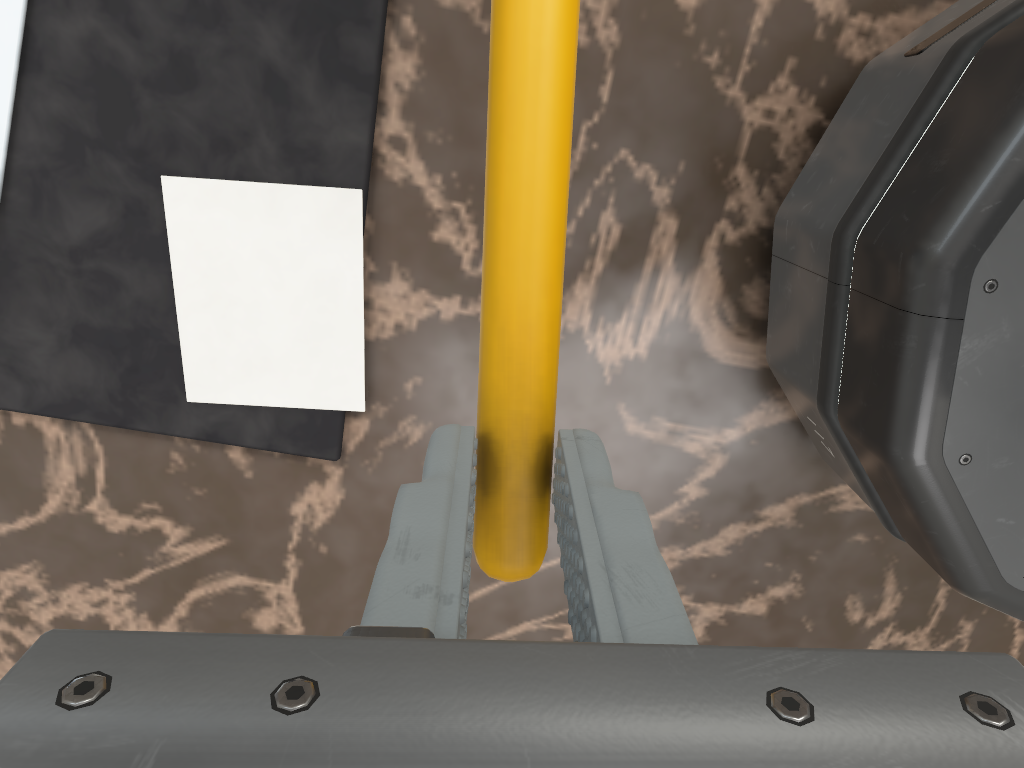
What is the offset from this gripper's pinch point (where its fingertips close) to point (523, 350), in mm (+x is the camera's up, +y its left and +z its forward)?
(27, -2, -9)

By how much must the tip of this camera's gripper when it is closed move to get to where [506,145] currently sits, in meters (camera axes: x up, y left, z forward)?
(0.073, 0.002, -0.017)

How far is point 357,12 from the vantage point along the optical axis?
1.783ft

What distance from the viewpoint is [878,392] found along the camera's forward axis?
43.8cm

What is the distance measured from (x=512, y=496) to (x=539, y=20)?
10.8 centimetres

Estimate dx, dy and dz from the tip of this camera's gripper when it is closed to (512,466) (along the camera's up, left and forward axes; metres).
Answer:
(-0.001, 0.001, -0.003)

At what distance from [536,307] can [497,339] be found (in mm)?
12

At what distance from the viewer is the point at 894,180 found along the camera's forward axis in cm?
43.8

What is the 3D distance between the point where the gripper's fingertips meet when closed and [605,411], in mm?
536

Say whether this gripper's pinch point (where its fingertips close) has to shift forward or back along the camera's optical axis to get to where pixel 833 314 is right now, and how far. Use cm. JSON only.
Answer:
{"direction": "forward", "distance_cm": 32.3}

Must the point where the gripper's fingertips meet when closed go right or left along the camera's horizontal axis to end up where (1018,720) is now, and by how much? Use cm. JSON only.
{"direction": "right", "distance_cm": 5.1}

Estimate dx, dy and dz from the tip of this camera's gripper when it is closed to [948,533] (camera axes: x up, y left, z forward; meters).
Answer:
(-0.083, -0.298, 0.284)

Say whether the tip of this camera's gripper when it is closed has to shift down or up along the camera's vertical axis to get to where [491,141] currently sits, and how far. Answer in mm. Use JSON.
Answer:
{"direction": "up", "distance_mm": 75}

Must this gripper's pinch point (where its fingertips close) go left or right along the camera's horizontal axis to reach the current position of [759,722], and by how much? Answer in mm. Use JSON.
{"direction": "right", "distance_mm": 24}

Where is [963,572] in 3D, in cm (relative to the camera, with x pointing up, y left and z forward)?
(-13.3, -31.9, 46.0)

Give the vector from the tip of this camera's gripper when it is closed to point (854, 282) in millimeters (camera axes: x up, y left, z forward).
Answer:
(91, -240, 295)

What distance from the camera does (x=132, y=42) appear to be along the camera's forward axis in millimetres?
549

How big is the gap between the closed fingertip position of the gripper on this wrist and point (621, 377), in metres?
0.526

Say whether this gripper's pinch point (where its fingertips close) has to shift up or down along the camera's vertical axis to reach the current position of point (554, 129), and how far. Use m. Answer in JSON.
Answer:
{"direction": "up", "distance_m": 0.076}
